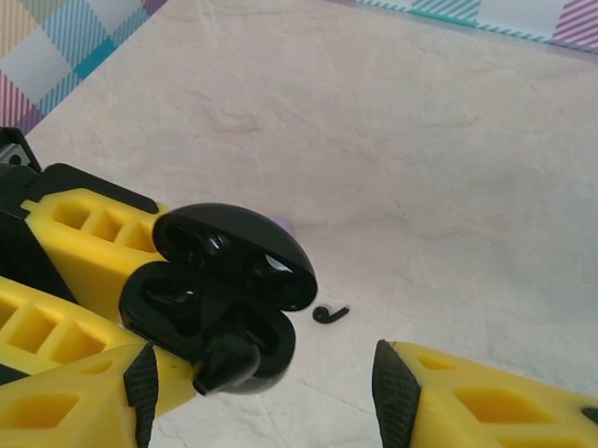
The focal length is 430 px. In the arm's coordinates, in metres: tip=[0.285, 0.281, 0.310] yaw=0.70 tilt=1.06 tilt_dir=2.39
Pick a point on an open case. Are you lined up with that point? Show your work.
Open case: pixel (218, 289)
Where the gripper would land, going straight down: (279, 382)
Offset right in the image ~ -0.015 m
Offset up in the image ~ 0.023 m
Image right, in the arm's axes = (cos(yaw), sin(yaw)) = (cos(0.70), sin(0.70)) = (0.765, 0.644)
Image up, in the arm's axes = (-sin(yaw), cos(yaw)) = (-0.644, 0.765)
Move = offset right * image right + offset up * image up = -0.015 * (0.765, 0.644) + 0.023 * (-0.644, 0.765) = (-0.026, 0.008) m
New position = tip + move = (0.285, 0.281) + (-0.026, 0.008) = (0.259, 0.289) m
Distance to move = sqrt((-0.026)**2 + 0.008**2) = 0.027 m
Lined up (within 0.02 m)? 0.027 >= 0.02, so no
